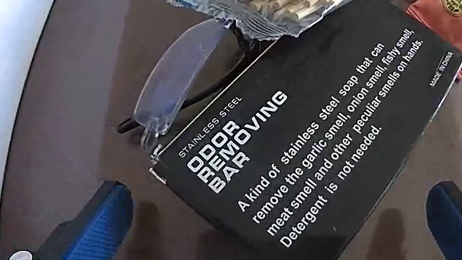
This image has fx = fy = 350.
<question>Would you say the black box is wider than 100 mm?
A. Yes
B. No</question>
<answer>B.</answer>
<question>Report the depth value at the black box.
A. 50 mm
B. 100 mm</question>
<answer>B.</answer>
